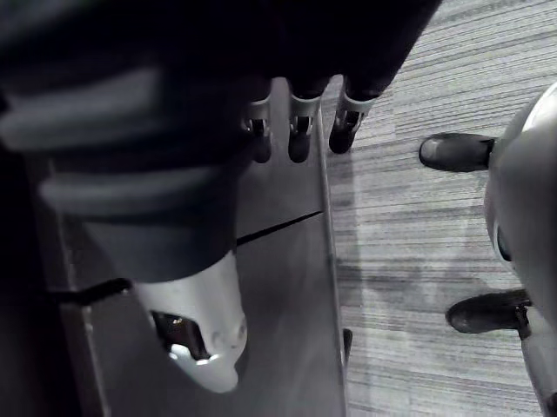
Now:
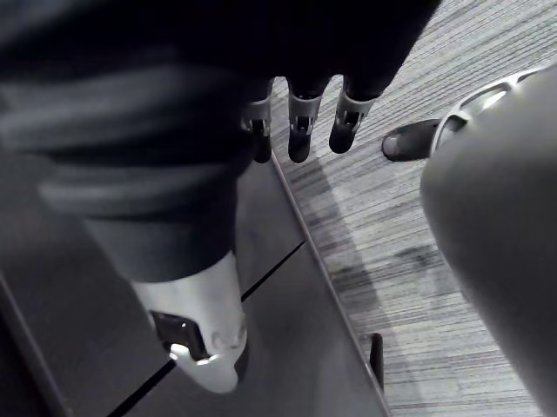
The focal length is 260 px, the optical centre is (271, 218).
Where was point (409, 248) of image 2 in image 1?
[410, 257]
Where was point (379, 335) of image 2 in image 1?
[350, 332]
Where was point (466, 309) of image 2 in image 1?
[444, 331]
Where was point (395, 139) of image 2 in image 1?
[436, 143]
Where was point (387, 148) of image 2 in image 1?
[425, 150]
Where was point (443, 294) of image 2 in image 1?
[427, 310]
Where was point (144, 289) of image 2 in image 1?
on the gripper
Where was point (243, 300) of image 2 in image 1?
[269, 230]
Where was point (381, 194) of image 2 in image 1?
[402, 195]
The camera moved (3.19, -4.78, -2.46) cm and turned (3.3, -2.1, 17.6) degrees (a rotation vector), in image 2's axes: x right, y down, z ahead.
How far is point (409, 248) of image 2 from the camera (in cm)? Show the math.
Match in image 1: (410, 257)
Lens distortion: small
Without the rotation = (410, 257) rotated by (-3.3, 2.1, -17.6) degrees = (431, 226)
Shift in x = 431 - 409 = 22 px
Pixels from centre = 431 - 271 = 160 px
Depth = (focal length * move right - pixels from centre * move ahead) / shift = (260 * 3.19 - 160 * (-2.46)) / 22 = (829.4 - (-393.6)) / 22 = 1223 / 22 = 55.6 cm
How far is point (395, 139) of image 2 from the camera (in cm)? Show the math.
Match in image 1: (436, 143)
Lens distortion: small
Without the rotation = (436, 143) rotated by (-3.3, 2.1, -17.6) degrees = (417, 110)
Shift in y = 110 - 139 = -29 px
Pixels from centre = 110 - 218 = -108 px
Depth = (focal length * move down - pixels from centre * move ahead) / shift = (260 * (-4.78) - (-108) * (-2.46)) / (-29) = (-1242.8 - 265.68) / (-29) = -1508.48 / (-29) = 52.0 cm
